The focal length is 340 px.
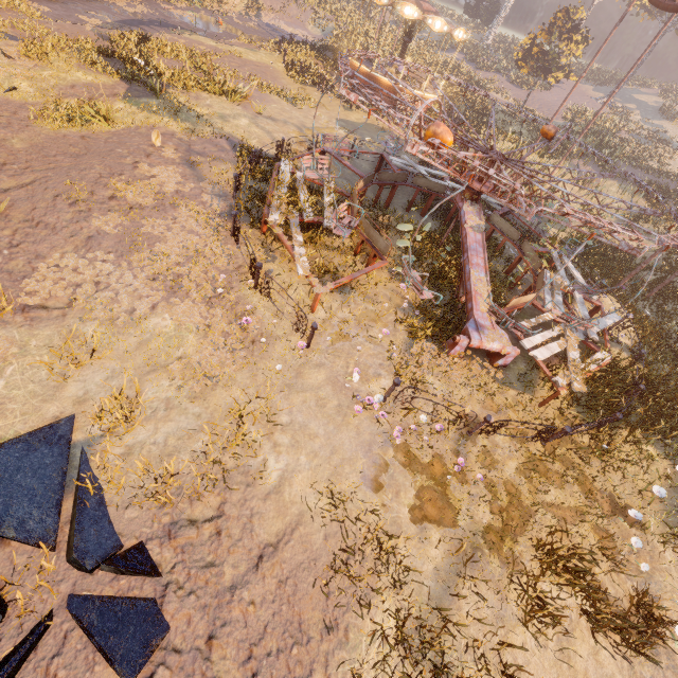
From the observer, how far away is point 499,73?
4156 centimetres

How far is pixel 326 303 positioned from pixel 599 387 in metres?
7.70

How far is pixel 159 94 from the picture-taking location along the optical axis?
13.1m

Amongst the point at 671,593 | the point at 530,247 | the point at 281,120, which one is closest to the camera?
the point at 671,593

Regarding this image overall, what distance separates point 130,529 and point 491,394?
759cm

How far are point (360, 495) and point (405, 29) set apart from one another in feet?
101

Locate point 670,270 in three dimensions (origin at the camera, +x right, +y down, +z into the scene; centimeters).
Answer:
(1631, -337, 1670)

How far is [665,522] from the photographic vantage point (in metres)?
7.05

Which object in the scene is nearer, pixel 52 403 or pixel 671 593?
pixel 52 403

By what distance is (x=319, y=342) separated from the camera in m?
7.60

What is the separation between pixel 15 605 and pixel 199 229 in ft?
25.0

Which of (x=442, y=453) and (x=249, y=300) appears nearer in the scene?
(x=442, y=453)

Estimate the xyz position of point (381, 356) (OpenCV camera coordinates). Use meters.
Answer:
(1.00, 0.41, 7.92)

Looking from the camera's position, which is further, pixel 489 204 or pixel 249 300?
pixel 489 204

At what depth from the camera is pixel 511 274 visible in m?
13.0

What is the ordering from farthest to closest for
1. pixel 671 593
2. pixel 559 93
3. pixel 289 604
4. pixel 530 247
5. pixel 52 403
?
pixel 559 93 > pixel 530 247 > pixel 671 593 > pixel 52 403 > pixel 289 604

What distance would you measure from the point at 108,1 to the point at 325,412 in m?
30.1

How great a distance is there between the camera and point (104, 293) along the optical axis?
22.2ft

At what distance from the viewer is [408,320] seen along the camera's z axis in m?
8.85

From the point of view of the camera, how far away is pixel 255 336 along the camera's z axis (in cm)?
713

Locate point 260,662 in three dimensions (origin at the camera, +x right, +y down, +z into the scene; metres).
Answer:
(-1.00, 4.08, 4.28)

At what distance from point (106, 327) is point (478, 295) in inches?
339

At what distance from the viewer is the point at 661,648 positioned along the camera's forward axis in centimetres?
577
